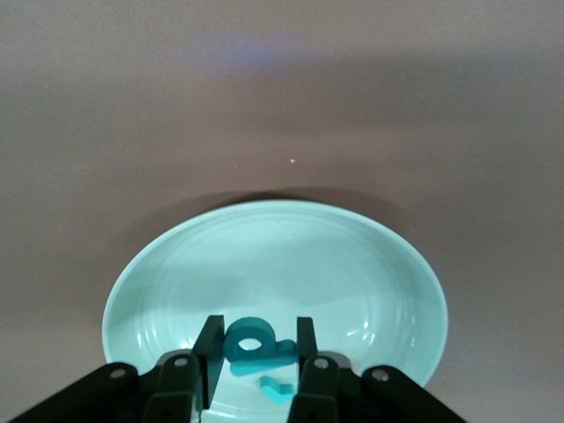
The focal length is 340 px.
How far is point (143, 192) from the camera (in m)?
0.179
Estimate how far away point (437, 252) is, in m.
0.203
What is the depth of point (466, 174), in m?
0.182
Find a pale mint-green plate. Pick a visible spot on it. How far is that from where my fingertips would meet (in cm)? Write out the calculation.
Where the fingertips would meet: pixel (261, 337), depth ≈ 16.4 cm
Pale mint-green plate: pixel (275, 260), depth ≈ 19.7 cm
Forward = object depth − fingertip depth = 19.7 − 16.4 = 3.3 cm
Right of the fingertips ≈ 0.6 cm
Down from the fingertips ≈ -3.2 cm
Total distance = √(forward² + right² + down²) = √(3.3² + 0.6² + (-3.2)²) = 4.6 cm
